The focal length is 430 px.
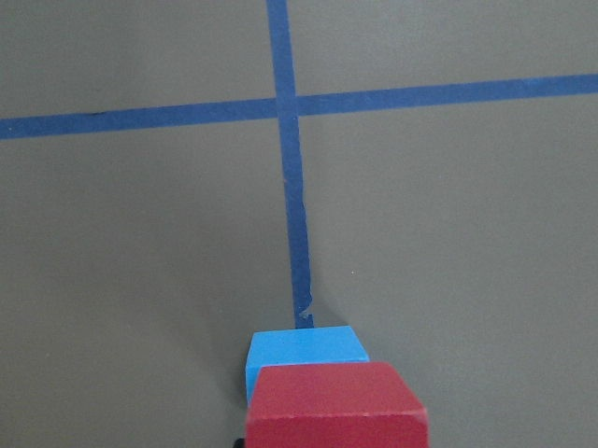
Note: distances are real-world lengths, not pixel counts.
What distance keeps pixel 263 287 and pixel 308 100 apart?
0.318ft

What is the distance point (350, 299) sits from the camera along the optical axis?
222mm

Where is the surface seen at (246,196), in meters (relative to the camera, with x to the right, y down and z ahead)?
(-0.027, -0.015, 0.218)

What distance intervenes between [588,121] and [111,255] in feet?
0.828

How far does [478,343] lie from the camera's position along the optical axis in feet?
0.740

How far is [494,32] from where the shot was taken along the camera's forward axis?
0.219m

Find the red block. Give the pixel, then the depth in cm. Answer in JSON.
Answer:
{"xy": [334, 406], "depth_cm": 12.9}

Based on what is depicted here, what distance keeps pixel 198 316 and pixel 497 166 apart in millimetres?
171

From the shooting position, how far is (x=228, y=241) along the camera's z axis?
0.219 m

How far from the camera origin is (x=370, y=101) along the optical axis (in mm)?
218

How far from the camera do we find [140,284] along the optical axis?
0.218m

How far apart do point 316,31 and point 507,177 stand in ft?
0.401

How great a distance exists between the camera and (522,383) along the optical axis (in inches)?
8.94

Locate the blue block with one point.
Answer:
(306,347)

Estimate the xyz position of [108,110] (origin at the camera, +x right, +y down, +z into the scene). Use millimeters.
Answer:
(-94, -57, 214)

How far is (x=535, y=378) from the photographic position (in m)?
0.227
